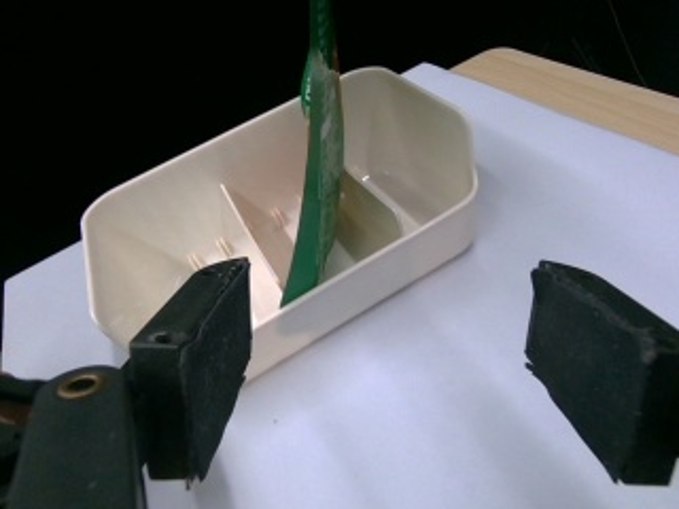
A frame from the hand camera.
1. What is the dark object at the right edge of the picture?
It is one of the gripper's black fingers.
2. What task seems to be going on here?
The gripper seems to be putting a thin item into a container or taking it out.
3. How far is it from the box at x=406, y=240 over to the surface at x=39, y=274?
375 millimetres
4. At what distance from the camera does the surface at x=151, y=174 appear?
322 millimetres
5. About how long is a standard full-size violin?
A full-size violin is about 60 centimetres long.
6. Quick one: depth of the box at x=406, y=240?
268 millimetres
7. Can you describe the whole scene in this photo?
An off-white plastic container with dividers inside sits on a white surface, with a slim green item standing upright in its middle section. Two black gripper fingers reach in from the left and right, and a light wood-coloured edge shows at the upper right. The background is very dark.
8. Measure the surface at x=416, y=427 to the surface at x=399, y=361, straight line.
41 millimetres
